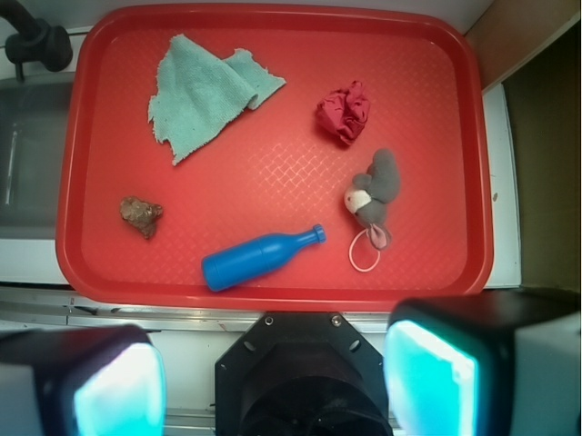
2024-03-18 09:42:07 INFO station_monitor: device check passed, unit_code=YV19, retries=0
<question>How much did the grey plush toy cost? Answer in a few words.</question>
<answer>Can't tell from the photo</answer>
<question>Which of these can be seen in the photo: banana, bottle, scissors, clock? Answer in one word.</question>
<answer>Bottle</answer>
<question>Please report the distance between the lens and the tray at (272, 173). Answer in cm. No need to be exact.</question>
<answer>about 28 centimeters</answer>
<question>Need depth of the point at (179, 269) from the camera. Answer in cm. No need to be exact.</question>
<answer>about 28 centimeters</answer>
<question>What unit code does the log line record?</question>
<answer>The log line records the unit code YV19.</answer>
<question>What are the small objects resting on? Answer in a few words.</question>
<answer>A red tray</answer>
